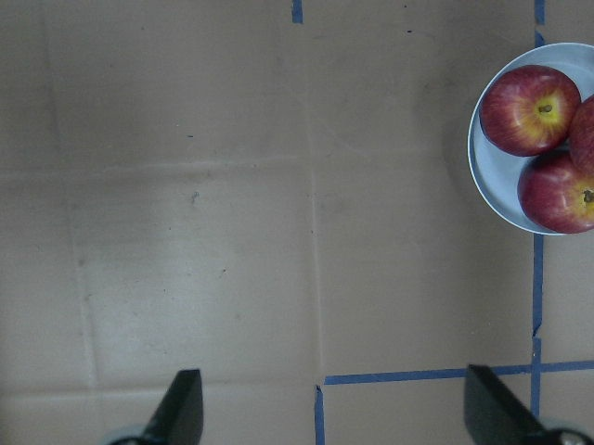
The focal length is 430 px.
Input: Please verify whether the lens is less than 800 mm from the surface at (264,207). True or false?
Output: True
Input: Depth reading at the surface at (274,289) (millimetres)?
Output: 456 mm
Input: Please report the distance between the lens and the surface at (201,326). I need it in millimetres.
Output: 461 mm
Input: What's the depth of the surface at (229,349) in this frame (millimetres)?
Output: 465 mm
